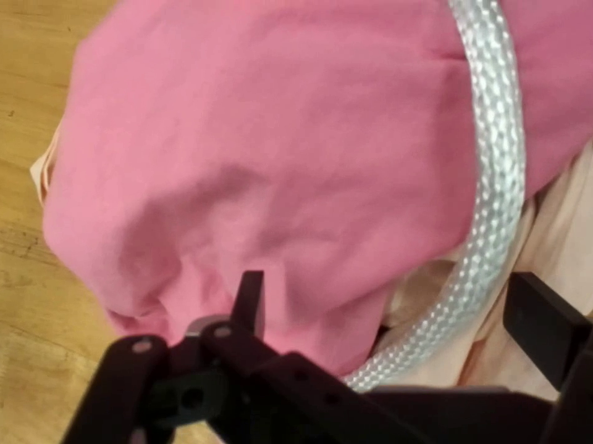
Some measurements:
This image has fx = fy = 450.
Input: Now determine: the peach cloth at (590, 235) or the surface at (488, 28), which is farther from the camera?
Output: Of the peach cloth at (590, 235) and the surface at (488, 28), the camera is farther from the peach cloth at (590, 235).
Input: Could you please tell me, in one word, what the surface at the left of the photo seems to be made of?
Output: Wood
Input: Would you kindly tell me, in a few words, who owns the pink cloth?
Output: Sorry, the photo can't show that.
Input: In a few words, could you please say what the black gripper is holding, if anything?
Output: Nothing, it seems; its jaws look open.
Input: Does the surface at (218, 419) or the pink cloth at (288, 135) sit farther from the camera?
Output: Of the surface at (218, 419) and the pink cloth at (288, 135), the one farther from the camera is the pink cloth at (288, 135).
